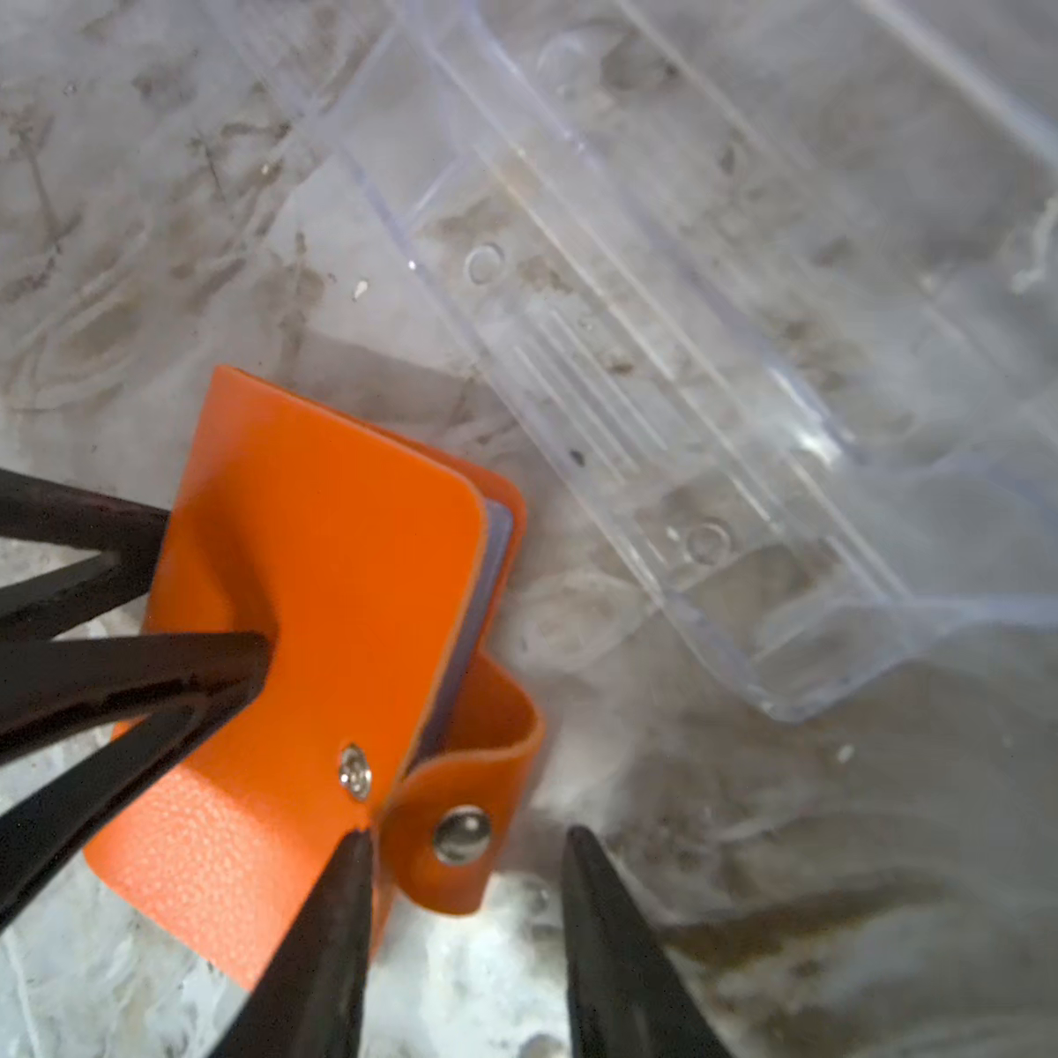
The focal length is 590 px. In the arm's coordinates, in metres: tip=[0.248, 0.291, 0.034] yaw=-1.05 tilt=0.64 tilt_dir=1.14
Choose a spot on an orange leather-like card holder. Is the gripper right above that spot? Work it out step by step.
Orange leather-like card holder: at (324, 545)
Going straight down, the gripper lands at: (473, 851)
Offset right in the picture ≈ -0.027 m
Offset up in the picture ≈ 0.048 m
Picture right, in the arm's axes = (cos(yaw), sin(yaw)) = (cos(-1.05), sin(-1.05)) = (0.498, -0.867)
Picture up, in the arm's axes = (-sin(yaw), cos(yaw)) = (0.867, 0.498)
Move = offset right × picture right + offset up × picture up = -0.027 × (0.498, -0.867) + 0.048 × (0.867, 0.498) = (0.028, 0.047) m
Goal = tip + move = (0.248, 0.291) + (0.028, 0.047) = (0.276, 0.338) m
Length of the move = √(0.028² + 0.047²) = 0.055 m
Lined up (within 0.02 m)? 0.055 ≥ 0.02, so no
